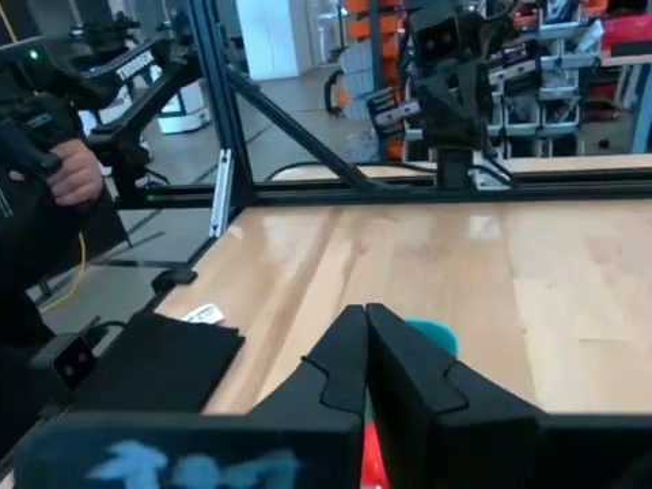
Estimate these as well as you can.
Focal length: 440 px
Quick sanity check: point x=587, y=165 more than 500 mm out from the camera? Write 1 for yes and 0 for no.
1

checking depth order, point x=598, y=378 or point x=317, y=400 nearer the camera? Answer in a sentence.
Pretty sure it's point x=317, y=400.

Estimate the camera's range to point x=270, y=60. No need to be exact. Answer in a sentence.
Its depth is about 4821 mm.

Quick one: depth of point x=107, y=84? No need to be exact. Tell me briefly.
Looks like 729 mm.

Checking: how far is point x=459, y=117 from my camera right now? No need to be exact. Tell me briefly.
Maybe 468 mm.

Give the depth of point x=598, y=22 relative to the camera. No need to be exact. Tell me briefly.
Maybe 1821 mm.

